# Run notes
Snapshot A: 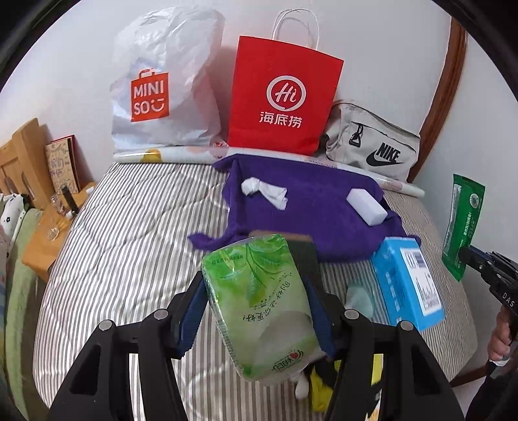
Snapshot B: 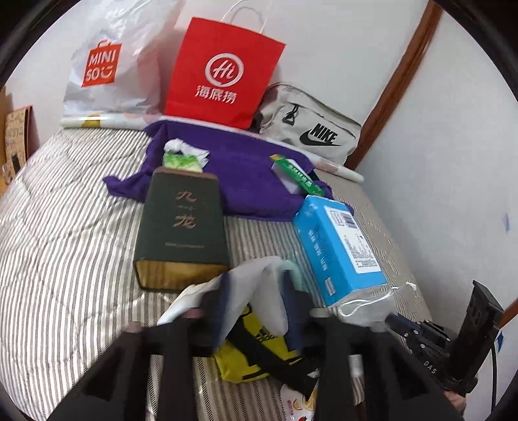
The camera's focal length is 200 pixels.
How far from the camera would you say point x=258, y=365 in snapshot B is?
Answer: 146 millimetres
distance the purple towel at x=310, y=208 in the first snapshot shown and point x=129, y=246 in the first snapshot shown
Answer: 311 millimetres
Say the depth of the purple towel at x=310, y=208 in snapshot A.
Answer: 355 millimetres
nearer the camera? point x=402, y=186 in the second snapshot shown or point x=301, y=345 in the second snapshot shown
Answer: point x=301, y=345 in the second snapshot shown
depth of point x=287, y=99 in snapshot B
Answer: 451 millimetres
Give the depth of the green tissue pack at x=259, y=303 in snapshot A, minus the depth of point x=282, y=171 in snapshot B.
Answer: -287 millimetres
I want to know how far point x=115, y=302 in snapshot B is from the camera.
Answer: 144 millimetres
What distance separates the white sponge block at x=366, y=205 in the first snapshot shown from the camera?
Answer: 344 millimetres
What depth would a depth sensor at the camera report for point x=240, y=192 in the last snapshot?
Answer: 262 millimetres
